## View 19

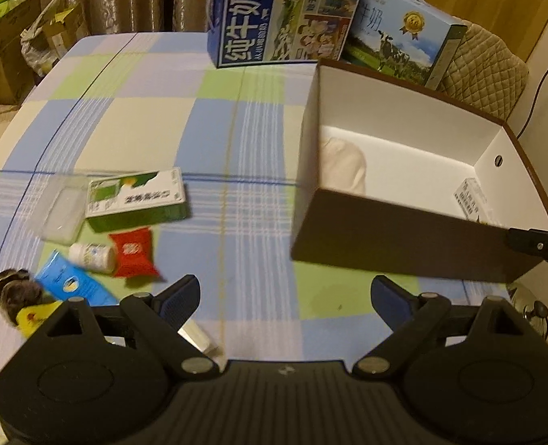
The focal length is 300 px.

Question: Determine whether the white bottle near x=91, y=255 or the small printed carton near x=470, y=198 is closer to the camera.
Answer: the white bottle

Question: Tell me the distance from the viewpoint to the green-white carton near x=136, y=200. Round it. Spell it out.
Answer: thirty centimetres

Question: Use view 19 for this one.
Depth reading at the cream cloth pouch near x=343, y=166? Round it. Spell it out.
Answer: thirty-five centimetres

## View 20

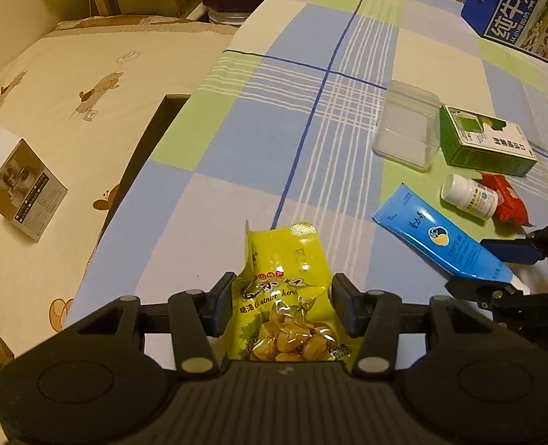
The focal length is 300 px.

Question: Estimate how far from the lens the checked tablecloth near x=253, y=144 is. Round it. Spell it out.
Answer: twenty-five centimetres

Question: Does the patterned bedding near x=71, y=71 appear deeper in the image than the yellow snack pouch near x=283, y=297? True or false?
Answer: true

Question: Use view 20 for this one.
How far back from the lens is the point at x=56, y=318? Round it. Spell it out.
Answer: forty-three centimetres

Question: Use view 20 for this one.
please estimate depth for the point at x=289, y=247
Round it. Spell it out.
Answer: seventeen centimetres

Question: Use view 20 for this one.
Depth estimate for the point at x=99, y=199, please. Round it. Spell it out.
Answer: fifty-three centimetres

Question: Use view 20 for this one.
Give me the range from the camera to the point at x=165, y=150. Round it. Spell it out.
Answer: twenty-five centimetres

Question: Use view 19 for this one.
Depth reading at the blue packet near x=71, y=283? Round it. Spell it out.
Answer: twenty-five centimetres

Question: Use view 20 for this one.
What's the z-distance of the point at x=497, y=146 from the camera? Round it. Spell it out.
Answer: twenty-two centimetres

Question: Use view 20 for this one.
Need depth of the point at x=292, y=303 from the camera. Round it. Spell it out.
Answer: fifteen centimetres

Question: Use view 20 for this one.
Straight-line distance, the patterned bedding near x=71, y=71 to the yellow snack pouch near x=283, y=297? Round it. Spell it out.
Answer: one hundred five centimetres

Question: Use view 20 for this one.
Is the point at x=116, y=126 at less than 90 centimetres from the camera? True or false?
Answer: true

